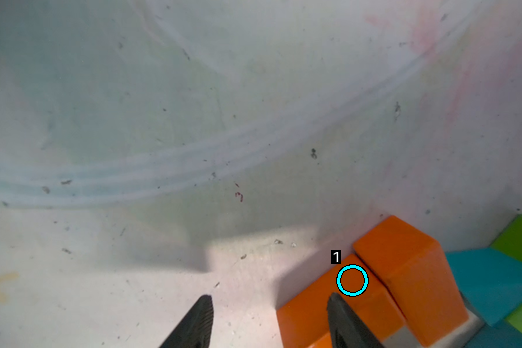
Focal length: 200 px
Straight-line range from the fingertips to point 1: 46 mm.
